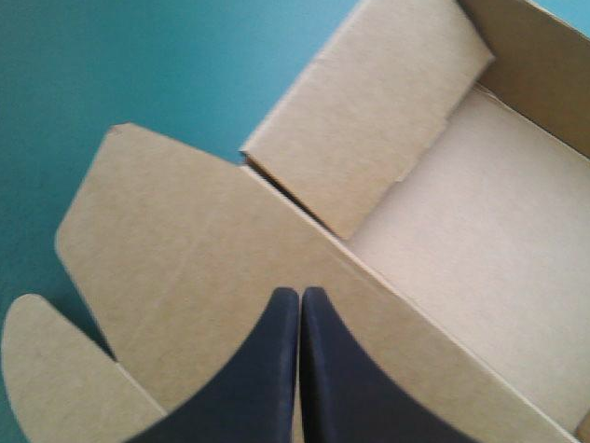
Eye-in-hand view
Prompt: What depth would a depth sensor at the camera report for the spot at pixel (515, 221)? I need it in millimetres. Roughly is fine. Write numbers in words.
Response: three hundred fifty-nine millimetres

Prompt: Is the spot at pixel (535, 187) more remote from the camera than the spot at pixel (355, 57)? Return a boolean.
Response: true

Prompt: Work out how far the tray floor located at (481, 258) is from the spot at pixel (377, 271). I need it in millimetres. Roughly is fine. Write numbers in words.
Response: eighty millimetres

